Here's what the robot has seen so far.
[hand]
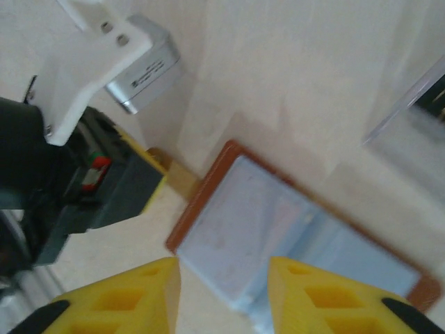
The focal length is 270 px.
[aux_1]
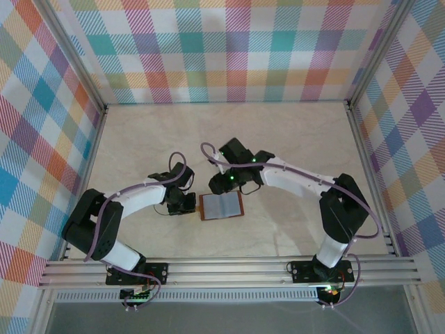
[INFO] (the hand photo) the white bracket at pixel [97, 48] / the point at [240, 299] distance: 7.0 inches.
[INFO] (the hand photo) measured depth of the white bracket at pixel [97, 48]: 5.0 inches.
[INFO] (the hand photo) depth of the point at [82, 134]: 5.5 inches.
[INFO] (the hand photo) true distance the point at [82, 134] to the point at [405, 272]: 7.9 inches.
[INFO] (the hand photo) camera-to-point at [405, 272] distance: 6.4 inches.
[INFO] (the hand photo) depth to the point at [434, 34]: 6.3 inches.
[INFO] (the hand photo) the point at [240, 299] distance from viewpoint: 7.6 inches.
